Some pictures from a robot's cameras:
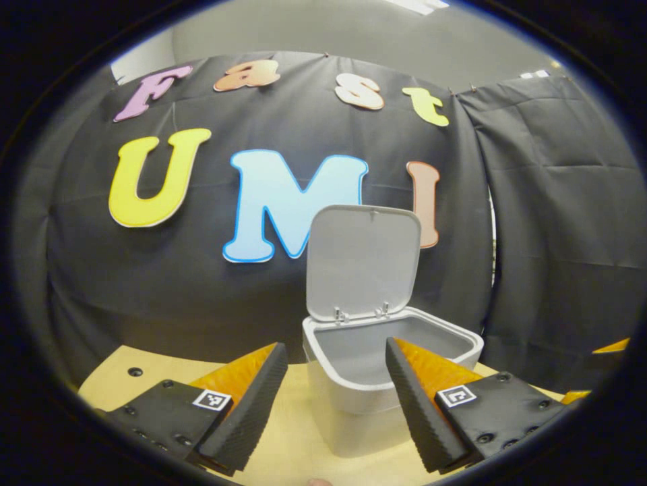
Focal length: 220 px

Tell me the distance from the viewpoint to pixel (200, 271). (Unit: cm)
~51.1 cm
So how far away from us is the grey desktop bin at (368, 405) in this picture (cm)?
~15.0 cm
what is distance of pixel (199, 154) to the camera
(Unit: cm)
~50.5 cm
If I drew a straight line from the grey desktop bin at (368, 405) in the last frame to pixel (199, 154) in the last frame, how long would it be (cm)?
~71.8 cm
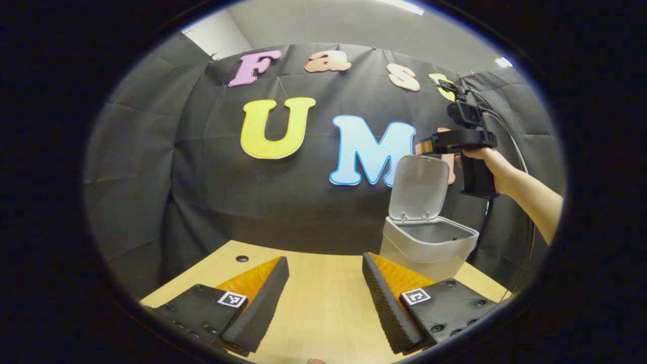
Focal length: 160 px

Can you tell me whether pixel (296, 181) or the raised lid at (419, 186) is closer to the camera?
The raised lid at (419, 186)
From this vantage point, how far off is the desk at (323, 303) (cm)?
~37.1 cm
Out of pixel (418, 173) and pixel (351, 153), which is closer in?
Pixel (418, 173)
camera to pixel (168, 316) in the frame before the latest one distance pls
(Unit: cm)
~47.4 cm
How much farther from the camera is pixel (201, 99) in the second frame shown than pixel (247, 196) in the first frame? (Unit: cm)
9.4 cm
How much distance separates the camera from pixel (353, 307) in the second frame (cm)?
~34.8 cm
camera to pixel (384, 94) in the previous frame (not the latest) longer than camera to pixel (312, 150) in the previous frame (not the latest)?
Yes
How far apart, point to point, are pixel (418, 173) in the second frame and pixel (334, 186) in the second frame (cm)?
~36.0 cm
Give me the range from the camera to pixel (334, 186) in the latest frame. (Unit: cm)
~69.3 cm
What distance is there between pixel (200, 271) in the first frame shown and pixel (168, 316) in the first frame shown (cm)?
~19.6 cm
